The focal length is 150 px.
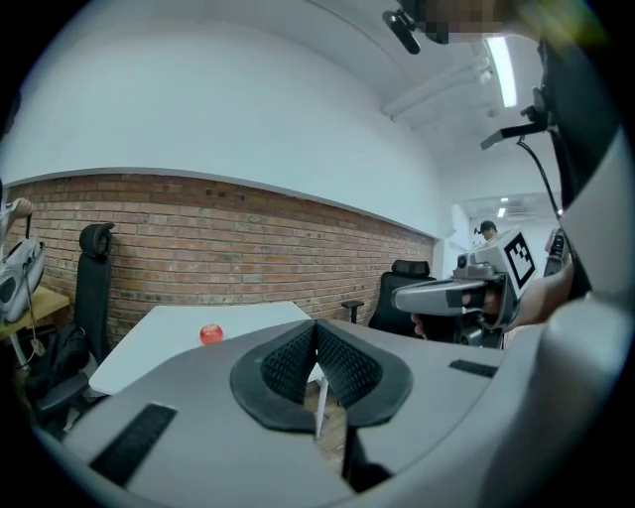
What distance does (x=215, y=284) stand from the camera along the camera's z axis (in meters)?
0.705

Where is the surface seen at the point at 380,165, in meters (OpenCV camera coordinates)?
(0.577, -0.795, 1.202)

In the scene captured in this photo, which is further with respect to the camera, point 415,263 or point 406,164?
point 406,164

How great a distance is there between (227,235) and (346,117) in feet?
4.205

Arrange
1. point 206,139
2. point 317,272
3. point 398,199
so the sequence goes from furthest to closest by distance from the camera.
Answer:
point 398,199
point 317,272
point 206,139

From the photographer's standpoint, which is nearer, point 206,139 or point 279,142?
point 206,139

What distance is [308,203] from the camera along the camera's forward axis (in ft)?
3.221

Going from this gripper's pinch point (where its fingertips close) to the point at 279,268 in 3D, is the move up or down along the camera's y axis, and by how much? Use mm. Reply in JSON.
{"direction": "down", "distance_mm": 47}

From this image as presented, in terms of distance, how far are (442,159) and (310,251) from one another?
10.842 ft

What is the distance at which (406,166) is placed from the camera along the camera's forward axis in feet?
4.846

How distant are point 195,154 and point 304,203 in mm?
672

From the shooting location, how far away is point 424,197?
1.762 m

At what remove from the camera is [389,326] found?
44.78 inches

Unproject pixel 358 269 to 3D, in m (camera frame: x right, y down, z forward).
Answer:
(0.357, 0.151, 1.265)

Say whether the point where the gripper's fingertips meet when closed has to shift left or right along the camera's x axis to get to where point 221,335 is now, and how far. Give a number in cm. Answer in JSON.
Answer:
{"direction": "left", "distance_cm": 31.4}

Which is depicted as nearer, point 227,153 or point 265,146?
point 227,153

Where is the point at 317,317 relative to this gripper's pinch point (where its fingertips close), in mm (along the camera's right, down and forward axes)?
(-3, 437, 947)

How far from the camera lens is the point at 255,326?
0.582 meters

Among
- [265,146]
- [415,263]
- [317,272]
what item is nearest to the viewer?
[265,146]

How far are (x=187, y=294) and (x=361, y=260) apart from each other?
4.137 feet

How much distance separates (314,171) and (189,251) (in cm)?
82.8

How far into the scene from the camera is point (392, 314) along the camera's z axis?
1.144m

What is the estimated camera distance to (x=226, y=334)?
0.485 meters

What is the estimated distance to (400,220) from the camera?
138.0 cm

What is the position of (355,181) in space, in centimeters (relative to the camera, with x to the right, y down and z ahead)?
(28.4, -52.6, 103.3)

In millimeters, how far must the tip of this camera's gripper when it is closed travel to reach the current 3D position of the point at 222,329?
617

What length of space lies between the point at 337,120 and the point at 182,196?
1.175 metres
